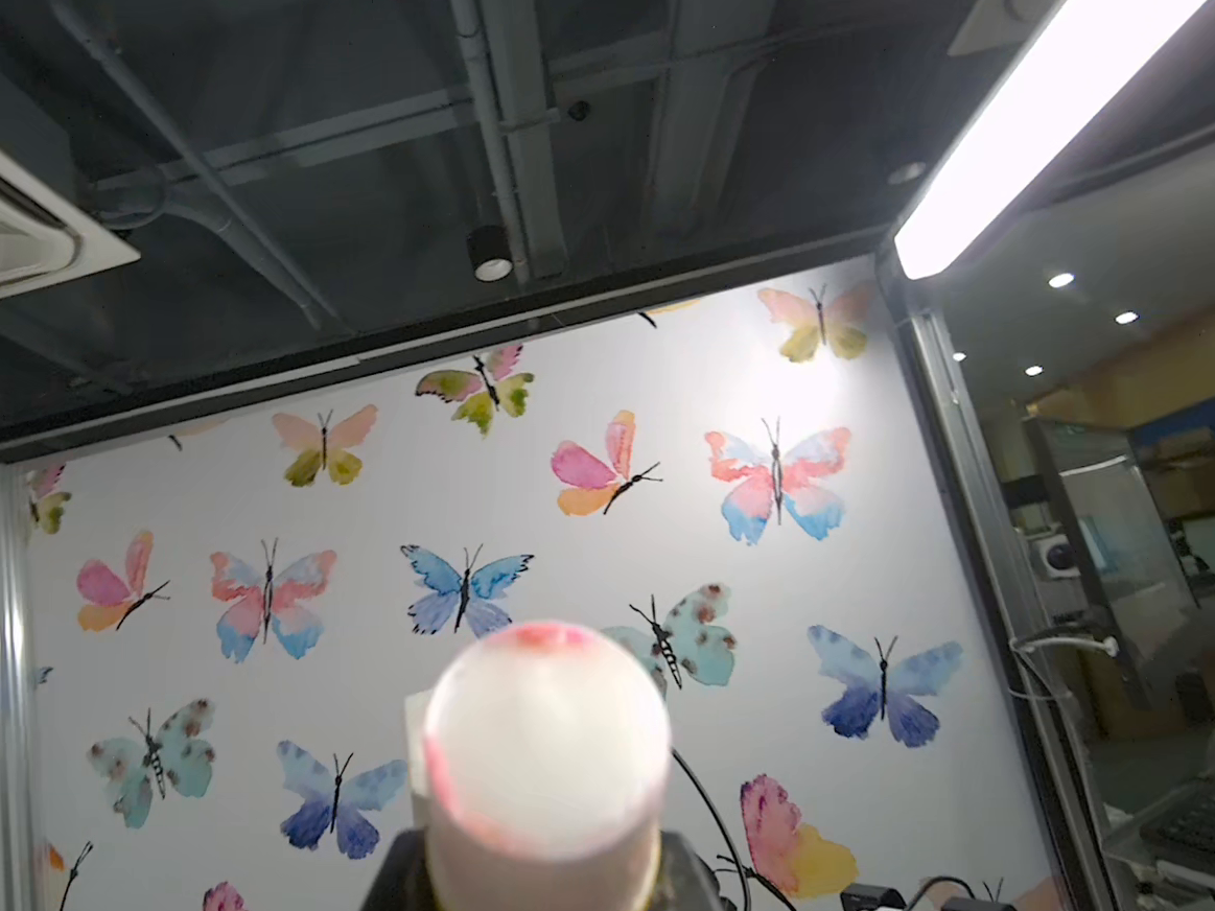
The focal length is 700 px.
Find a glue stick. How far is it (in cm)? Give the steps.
Position in the image: (547, 718)
Edge pixels: (426, 849), (659, 849)
Span in pixels = 659 - 426 = 233 px
Real span ≈ 2.2 cm
Distance from the camera = focal length · real span / span in pixels = 700 · 2.2 / 233 = 6.6 cm
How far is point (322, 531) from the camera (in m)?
0.748
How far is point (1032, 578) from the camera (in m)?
0.653
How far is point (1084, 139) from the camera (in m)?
0.475
